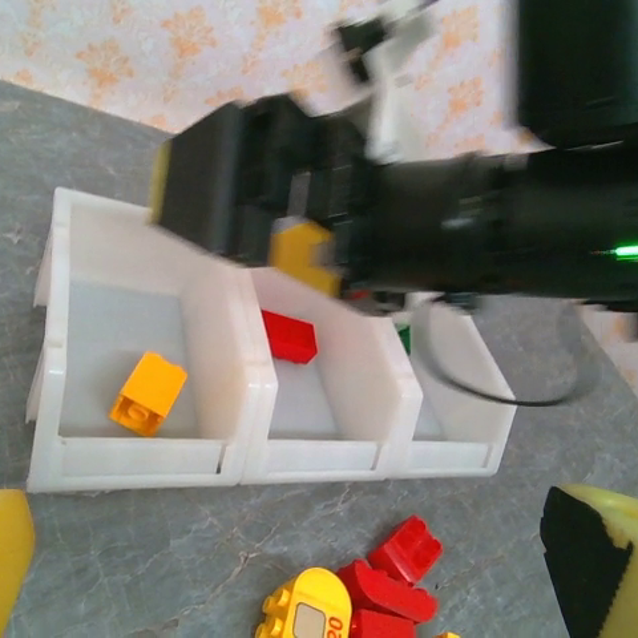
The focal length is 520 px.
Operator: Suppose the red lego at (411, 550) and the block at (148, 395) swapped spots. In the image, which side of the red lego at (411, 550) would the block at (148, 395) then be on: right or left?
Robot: right
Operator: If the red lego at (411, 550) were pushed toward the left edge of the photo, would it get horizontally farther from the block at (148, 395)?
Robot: no
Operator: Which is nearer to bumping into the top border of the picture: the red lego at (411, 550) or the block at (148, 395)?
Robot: the block
